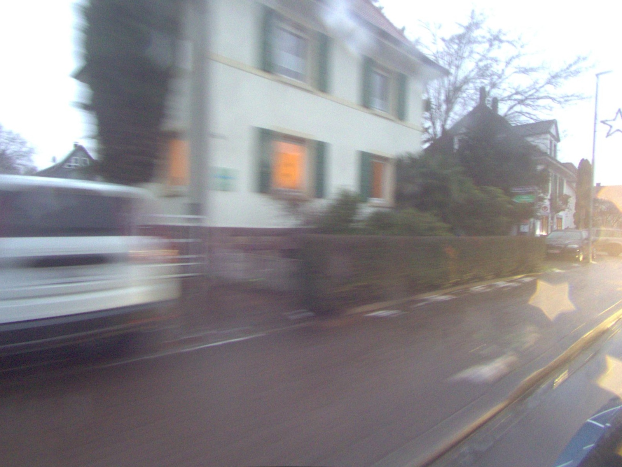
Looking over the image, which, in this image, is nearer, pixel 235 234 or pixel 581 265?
pixel 235 234

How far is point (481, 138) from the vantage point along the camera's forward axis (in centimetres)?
1898

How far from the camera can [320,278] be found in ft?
18.0

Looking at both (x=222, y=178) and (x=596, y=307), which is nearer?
(x=596, y=307)

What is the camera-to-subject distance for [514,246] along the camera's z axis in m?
10.7

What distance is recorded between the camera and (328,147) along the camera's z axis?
11.0m

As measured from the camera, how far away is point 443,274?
796cm

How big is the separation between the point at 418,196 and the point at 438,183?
817mm

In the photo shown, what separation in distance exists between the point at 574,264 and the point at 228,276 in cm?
1463

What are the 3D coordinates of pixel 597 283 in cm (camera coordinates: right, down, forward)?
(744, 124, 1050)

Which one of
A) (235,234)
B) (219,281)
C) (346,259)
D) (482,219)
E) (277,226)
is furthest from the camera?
(482,219)

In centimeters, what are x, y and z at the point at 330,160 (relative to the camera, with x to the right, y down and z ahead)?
(55, -204, 1121)

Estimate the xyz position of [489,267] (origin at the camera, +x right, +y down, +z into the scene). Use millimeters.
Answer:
(4266, 792, 9507)

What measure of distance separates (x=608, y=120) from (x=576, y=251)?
5.76 m

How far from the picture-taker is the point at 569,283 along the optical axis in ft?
32.6

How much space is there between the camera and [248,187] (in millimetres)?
9247

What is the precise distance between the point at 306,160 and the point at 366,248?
538 centimetres

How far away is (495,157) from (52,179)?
62.9ft

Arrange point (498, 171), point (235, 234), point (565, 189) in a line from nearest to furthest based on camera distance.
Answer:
point (235, 234) < point (498, 171) < point (565, 189)

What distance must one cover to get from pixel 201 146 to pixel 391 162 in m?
7.21

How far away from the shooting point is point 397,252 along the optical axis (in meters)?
6.68

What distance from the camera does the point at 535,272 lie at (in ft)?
38.9

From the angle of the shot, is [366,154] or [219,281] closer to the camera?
[219,281]
